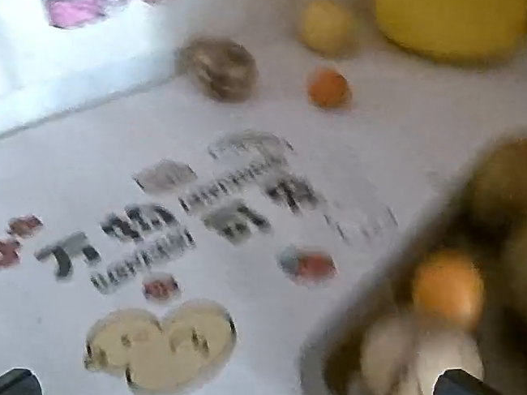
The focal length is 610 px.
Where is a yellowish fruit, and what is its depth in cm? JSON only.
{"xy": [327, 30], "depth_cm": 56.6}
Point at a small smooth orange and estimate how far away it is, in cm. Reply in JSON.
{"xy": [448, 286], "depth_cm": 27.1}
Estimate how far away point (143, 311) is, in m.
0.30
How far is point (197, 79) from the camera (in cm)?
54.2
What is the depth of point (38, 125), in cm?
47.0
